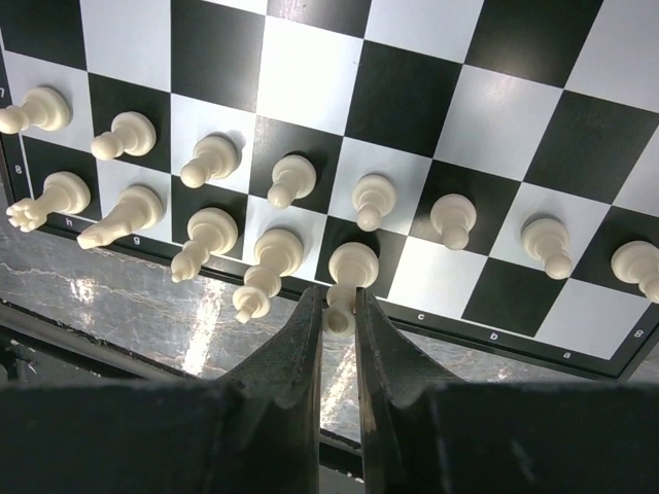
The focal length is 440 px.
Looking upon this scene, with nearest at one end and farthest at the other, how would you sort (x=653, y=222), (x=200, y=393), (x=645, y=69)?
(x=200, y=393), (x=645, y=69), (x=653, y=222)

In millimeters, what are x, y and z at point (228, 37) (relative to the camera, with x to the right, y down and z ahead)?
(-33, -68, 144)

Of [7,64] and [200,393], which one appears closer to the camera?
[200,393]

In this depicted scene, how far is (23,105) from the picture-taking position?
0.159 metres

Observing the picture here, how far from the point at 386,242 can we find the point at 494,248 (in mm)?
40

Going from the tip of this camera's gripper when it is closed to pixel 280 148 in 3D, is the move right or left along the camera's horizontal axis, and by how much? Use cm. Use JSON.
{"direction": "left", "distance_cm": 2.1}

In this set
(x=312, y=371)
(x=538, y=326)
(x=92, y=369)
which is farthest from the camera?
(x=92, y=369)

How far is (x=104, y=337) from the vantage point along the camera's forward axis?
0.258 m

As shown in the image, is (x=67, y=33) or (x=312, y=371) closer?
(x=312, y=371)

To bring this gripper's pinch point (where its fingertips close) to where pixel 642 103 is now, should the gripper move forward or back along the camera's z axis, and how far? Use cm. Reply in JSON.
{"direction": "back", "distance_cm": 2.0}

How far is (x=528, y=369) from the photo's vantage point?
200 mm

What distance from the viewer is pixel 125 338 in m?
0.255

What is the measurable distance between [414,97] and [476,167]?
3.2 cm

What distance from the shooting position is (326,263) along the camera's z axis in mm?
182

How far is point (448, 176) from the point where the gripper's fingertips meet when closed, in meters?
0.057

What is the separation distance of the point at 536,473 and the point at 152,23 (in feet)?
0.538

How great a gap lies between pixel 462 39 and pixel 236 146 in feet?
0.277

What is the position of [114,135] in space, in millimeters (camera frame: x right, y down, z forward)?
(-73, -38, 153)

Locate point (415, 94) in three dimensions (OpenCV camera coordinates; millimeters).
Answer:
(28, -49, 141)

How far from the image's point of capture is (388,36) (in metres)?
0.134

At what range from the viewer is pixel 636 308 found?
0.165 meters

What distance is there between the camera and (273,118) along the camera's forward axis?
0.508 feet

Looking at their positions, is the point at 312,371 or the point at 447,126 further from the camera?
the point at 447,126

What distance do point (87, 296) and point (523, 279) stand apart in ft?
0.722

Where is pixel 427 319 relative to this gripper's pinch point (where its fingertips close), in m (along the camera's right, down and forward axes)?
(0.038, 0.013, 0.037)

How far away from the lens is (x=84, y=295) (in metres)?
0.244
